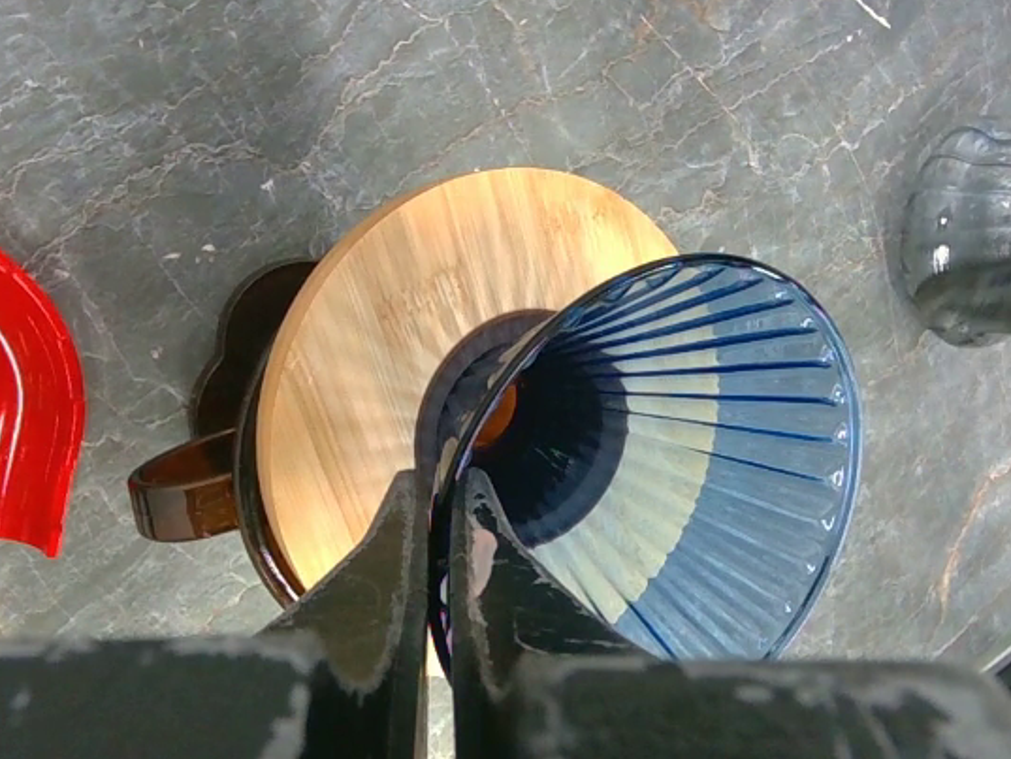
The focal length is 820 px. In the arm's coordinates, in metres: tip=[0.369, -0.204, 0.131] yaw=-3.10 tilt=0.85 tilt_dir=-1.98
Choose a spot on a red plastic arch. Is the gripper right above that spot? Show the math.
Red plastic arch: pixel (8, 437)
Going straight down, the gripper lands at: (386, 458)
Error right in the picture ≈ -0.073 m
Error up in the picture ≈ -0.001 m
Picture right, in the arm's axes = (cos(yaw), sin(yaw)) = (cos(-3.10), sin(-3.10)) = (-0.999, -0.042)
Picture up, in the arm's axes = (-sin(yaw), cos(yaw)) = (0.042, -0.999)
Move = error right × picture right + error up × picture up = -0.073 × (-0.999, -0.042) + (-0.001) × (0.042, -0.999) = (0.073, 0.004) m
Goal = tip + move = (0.369, -0.204) + (0.073, 0.004) = (0.442, -0.200) m
Length of the move = √(0.073² + 0.004²) = 0.073 m
Lined up (within 0.02 m)? 0.073 ≥ 0.02, so no
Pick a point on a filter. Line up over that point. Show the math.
Filter: pixel (663, 430)
Going straight down, the gripper lands at: (386, 458)
Error right in the picture ≈ 0.066 m
Error up in the picture ≈ 0.002 m
Picture right, in the arm's axes = (cos(yaw), sin(yaw)) = (cos(-3.10), sin(-3.10)) = (-0.999, -0.042)
Picture up, in the arm's axes = (-sin(yaw), cos(yaw)) = (0.042, -0.999)
Move = error right × picture right + error up × picture up = 0.066 × (-0.999, -0.042) + 0.002 × (0.042, -0.999) = (-0.066, -0.005) m
Goal = tip + move = (0.369, -0.204) + (-0.066, -0.005) = (0.303, -0.209) m
Length of the move = √((-0.066)² + (-0.005)²) = 0.066 m
Lined up before the move (within 0.02 m)? 0.066 ≥ 0.02, so no
